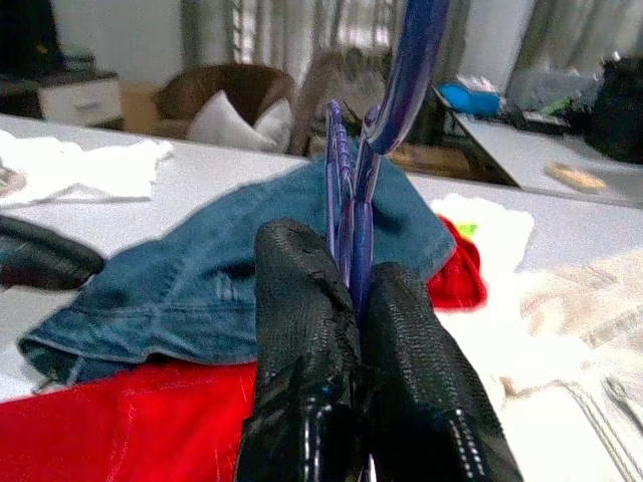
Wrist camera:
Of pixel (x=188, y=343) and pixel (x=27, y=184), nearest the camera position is pixel (x=188, y=343).
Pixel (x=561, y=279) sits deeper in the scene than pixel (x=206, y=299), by 16.5 centimetres.
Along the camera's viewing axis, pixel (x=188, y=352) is 22.9 centimetres out.
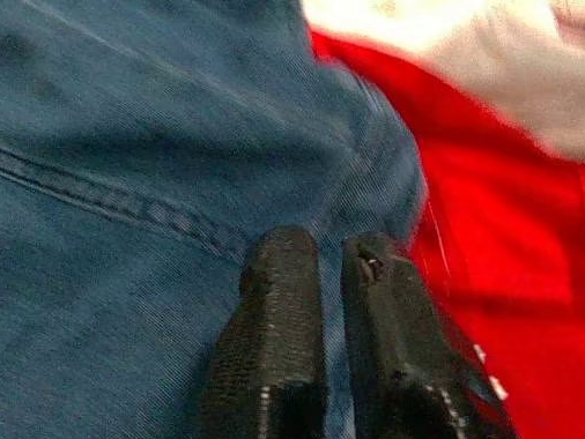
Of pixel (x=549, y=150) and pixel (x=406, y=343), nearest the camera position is pixel (x=406, y=343).
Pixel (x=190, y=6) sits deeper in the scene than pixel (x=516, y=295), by 2.8 centimetres.
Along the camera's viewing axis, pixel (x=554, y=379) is 15.3 centimetres out.
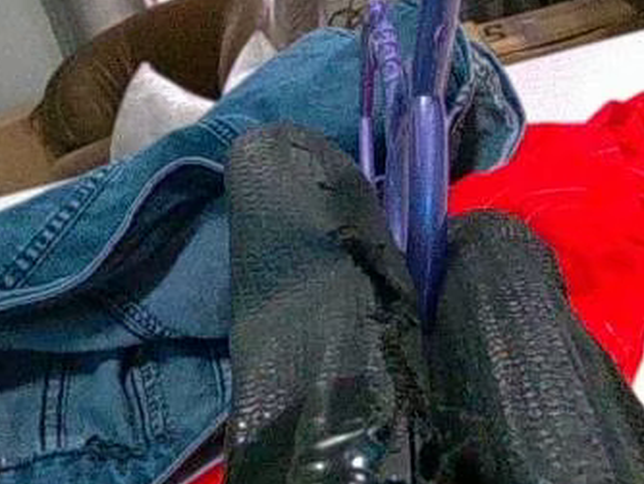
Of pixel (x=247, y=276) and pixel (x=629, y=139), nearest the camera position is pixel (x=247, y=276).
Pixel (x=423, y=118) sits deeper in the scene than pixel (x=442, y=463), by 2.5 centimetres.
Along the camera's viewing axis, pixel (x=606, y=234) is 25.1 centimetres out.
